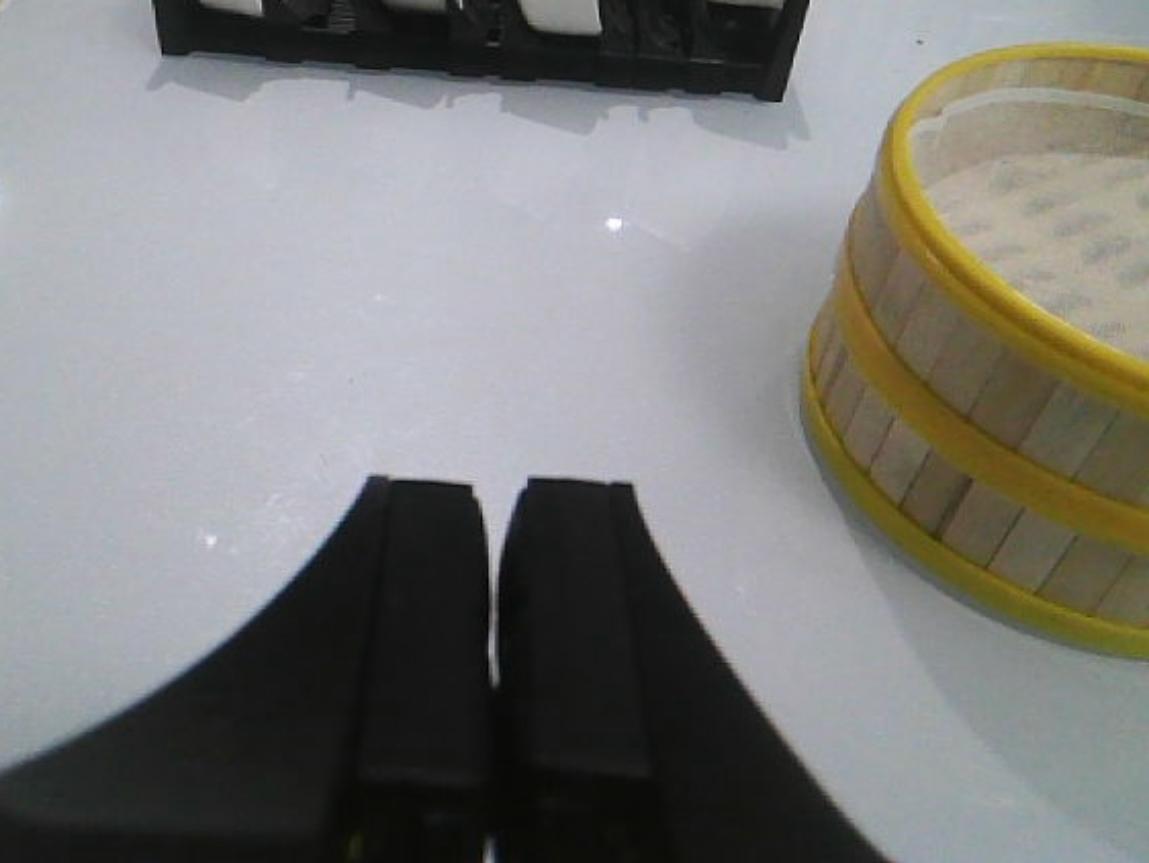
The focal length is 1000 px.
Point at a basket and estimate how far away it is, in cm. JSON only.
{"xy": [978, 371], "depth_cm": 33.3}
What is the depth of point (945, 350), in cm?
34.3
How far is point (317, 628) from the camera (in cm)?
8.3
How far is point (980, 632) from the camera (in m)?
0.376
